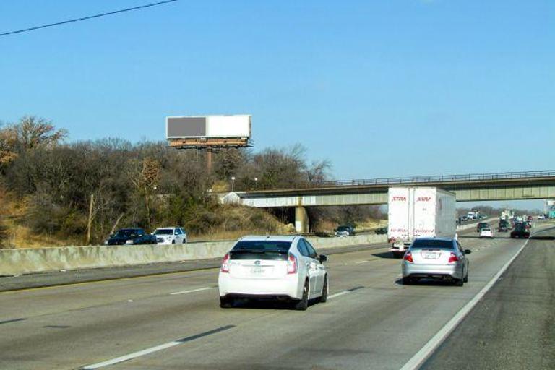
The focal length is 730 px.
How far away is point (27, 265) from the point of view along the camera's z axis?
87.0 feet

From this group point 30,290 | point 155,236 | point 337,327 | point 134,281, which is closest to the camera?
point 337,327

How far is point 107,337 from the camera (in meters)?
11.5

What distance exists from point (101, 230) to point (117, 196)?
30.7ft

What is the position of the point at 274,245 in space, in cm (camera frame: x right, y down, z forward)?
(-5, 128, 1556)

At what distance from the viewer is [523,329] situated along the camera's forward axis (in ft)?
43.5

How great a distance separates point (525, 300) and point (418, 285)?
4880 mm

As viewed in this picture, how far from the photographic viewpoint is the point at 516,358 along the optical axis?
33.5 ft

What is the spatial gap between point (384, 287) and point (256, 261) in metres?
8.09

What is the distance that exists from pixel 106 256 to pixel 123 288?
1116cm

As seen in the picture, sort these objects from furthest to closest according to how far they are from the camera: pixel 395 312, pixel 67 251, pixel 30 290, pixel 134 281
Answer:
pixel 67 251 > pixel 134 281 > pixel 30 290 > pixel 395 312

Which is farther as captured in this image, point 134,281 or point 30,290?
point 134,281

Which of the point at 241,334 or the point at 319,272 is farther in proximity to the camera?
the point at 319,272

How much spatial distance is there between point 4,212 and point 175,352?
68123mm

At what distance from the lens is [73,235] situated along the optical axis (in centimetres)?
6750

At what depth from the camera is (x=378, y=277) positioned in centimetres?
2666

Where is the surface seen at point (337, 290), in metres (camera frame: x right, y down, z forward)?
(1.74, 3.04, 21.17)

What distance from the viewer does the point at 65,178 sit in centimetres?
7694

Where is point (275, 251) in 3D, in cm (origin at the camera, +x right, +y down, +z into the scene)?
(-4, 139, 1520)

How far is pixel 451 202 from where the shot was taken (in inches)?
1865

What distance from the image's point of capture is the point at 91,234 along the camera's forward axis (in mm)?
66438

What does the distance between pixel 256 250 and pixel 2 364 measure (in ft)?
22.7
